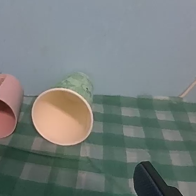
The distance of the point at (129, 87) from the green patterned paper cup at (66, 111) is about 15.1 cm.
From where the picture was taken, the green patterned paper cup at (66, 111) is about 35.4 cm away.
Looking through the camera, the point at (180, 91) is about 45.8 cm away.
The range from the camera to the point at (129, 1) is 36.2 cm.
